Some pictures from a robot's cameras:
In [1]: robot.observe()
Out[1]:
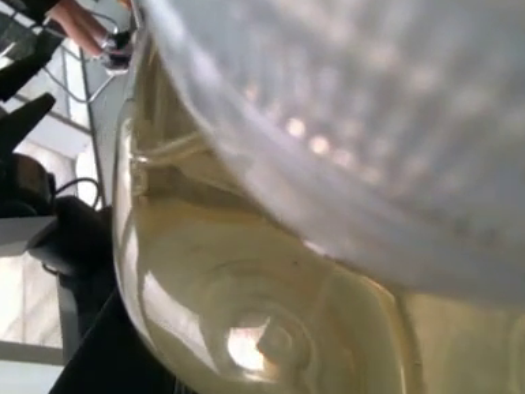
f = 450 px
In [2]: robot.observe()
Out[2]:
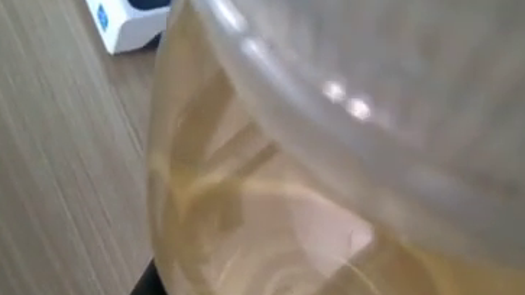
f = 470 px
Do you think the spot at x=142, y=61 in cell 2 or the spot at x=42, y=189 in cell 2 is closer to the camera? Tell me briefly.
The spot at x=42, y=189 in cell 2 is closer.
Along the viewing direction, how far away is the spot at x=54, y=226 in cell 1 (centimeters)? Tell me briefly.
It's roughly 44.9 cm from the lens.
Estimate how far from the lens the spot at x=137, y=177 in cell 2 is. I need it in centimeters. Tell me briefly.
It's 39.5 cm away.
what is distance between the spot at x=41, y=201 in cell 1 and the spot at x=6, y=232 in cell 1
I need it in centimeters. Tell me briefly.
Around 4.1 cm, point to point.
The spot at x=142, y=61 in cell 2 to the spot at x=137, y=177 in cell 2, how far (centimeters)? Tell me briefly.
Best guess: 10.7 cm.
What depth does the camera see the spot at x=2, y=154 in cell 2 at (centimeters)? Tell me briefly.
Its depth is about 36.7 cm.
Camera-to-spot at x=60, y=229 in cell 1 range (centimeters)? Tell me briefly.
Roughly 45.5 cm from the viewpoint.
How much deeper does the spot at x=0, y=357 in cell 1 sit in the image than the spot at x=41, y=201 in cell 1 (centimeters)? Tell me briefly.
About 74.9 cm.
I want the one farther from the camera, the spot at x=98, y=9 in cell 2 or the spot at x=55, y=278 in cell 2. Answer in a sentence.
The spot at x=98, y=9 in cell 2 is the more distant one.
